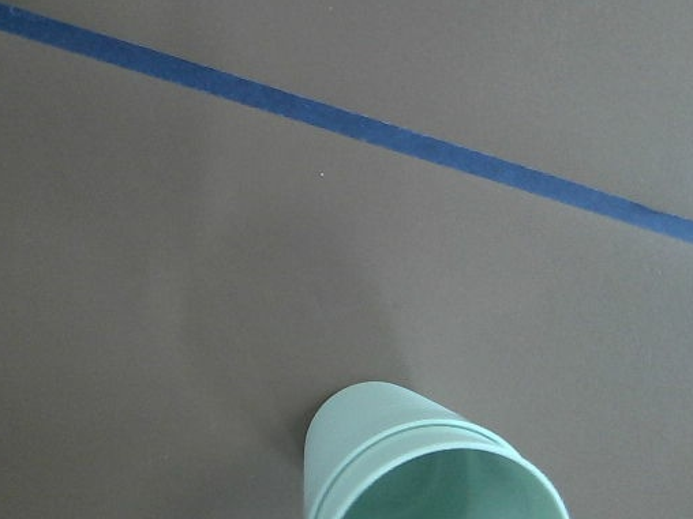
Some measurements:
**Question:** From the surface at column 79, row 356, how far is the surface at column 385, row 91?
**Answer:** About 16.2 cm.

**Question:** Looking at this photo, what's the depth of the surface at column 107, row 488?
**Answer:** 25.0 cm from the camera.

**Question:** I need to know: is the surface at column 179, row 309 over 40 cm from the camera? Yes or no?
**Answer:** No.

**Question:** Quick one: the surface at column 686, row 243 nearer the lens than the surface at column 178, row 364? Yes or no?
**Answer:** No.

